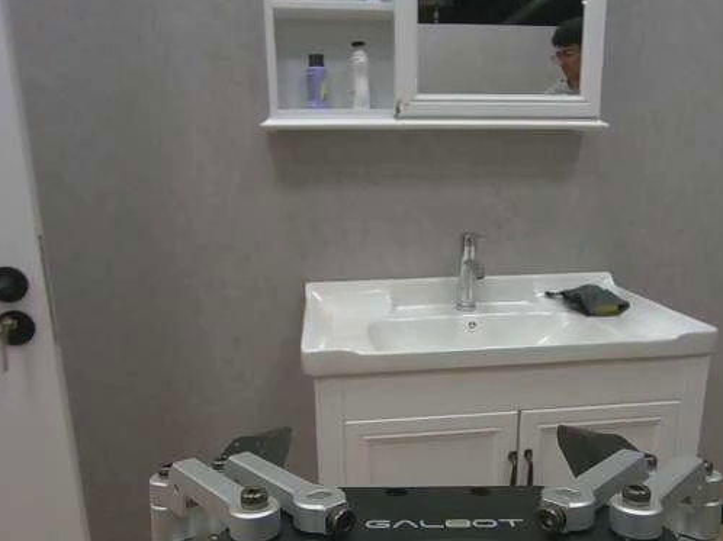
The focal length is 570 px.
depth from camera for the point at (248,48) 4.4 feet
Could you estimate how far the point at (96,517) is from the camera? 4.9 feet
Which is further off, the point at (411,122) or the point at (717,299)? the point at (717,299)
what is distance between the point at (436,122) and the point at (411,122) 0.2 feet
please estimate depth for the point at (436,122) 4.2 feet
